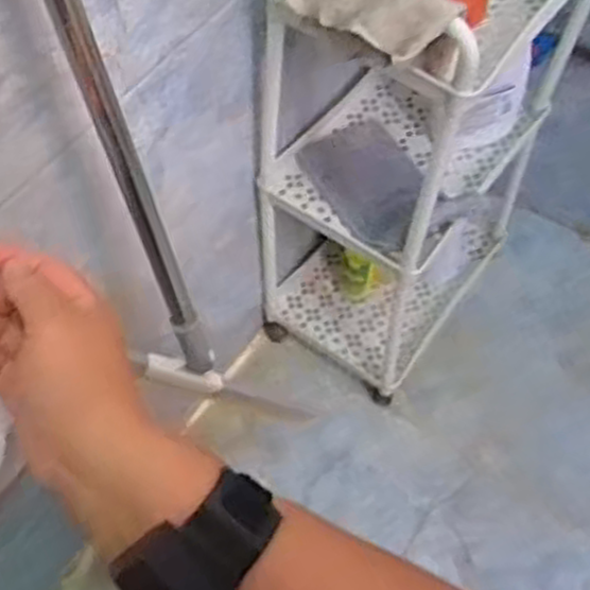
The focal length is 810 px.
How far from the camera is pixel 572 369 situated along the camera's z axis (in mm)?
1121

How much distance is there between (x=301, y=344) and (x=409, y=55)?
59.3 centimetres

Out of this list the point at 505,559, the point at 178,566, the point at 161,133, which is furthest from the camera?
the point at 505,559

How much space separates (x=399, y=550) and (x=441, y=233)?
1.293 ft

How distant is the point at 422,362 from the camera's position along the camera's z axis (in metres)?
1.106

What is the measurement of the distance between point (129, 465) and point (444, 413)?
75.2cm

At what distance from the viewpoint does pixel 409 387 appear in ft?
3.646

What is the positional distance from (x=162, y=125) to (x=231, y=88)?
110mm

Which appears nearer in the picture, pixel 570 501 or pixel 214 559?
pixel 214 559

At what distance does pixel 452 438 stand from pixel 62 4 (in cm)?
82.4

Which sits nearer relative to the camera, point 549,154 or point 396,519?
point 396,519

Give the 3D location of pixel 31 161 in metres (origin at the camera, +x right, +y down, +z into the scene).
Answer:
(-0.190, -0.096, 0.558)

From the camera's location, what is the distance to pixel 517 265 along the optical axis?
117.3cm

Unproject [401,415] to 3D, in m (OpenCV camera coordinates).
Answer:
(0.133, 0.149, 1.069)

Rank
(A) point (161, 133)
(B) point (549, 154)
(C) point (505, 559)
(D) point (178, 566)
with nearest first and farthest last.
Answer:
(D) point (178, 566)
(A) point (161, 133)
(C) point (505, 559)
(B) point (549, 154)

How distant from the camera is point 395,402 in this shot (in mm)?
1089

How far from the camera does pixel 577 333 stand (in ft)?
3.781

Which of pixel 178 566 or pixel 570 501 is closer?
pixel 178 566

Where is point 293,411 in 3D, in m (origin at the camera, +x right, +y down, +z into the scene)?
(-0.005, 0.144, 1.057)

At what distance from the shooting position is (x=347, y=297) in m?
1.156

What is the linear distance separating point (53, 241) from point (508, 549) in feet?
2.158

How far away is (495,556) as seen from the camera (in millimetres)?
994

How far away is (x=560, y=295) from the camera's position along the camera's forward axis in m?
1.175
